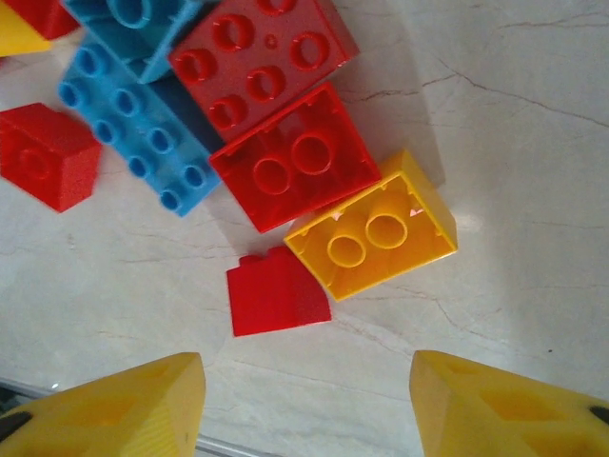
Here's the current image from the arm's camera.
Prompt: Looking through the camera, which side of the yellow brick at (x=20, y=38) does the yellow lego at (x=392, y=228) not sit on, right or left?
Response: left

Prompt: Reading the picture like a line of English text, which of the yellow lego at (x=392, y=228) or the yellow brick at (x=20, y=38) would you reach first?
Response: the yellow brick

